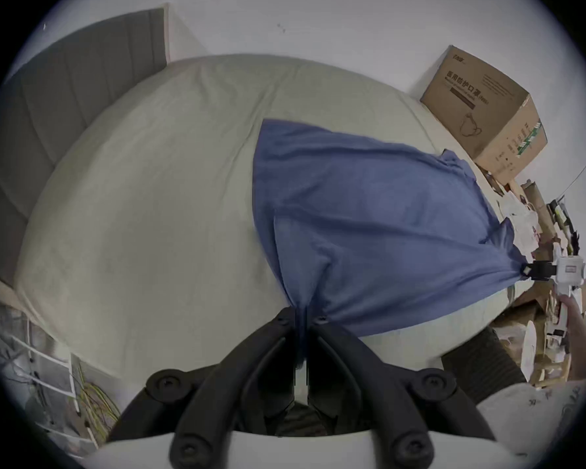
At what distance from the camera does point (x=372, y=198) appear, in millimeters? 244 mm.
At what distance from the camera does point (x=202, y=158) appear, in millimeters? 236 mm.
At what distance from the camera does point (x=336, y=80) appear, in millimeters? 529 mm.
